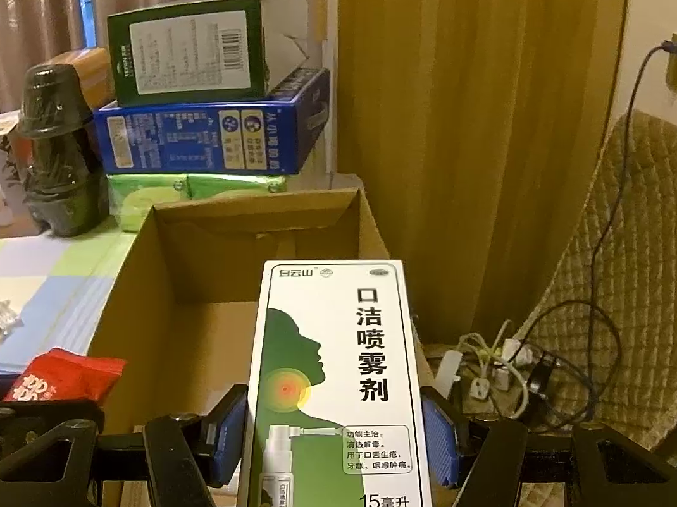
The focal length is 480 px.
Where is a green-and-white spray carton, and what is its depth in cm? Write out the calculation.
Position in the image: (338, 389)
Endpoints: (248, 394), (419, 395)
Apparent size = sqrt((419 - 248)^2 + (395 - 394)^2) = 171 px
True size ≈ 5.0 cm
Distance = focal length * true size / apparent size = 480 * 5.0 / 171 = 14.0 cm
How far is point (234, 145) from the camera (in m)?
0.551
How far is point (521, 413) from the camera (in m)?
0.738
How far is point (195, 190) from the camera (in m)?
0.593
